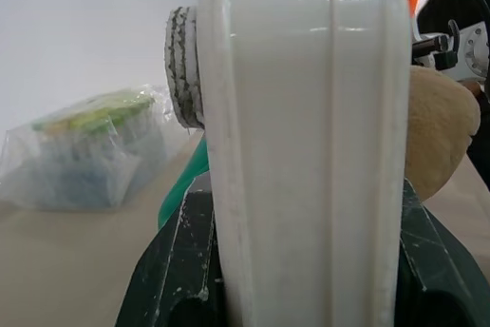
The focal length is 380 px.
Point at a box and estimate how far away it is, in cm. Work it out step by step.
Location: (300, 163)
Edge pixels: (210, 165), (404, 165)
Size in pixels = 404 − 210 = 194 px
Physical size ≈ 3.0 cm
Distance from the camera = focal length × physical size / size in pixels = 380 × 3.0 / 194 = 5.9 cm
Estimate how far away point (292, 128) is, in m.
0.057
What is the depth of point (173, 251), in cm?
6.3
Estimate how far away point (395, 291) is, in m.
0.060
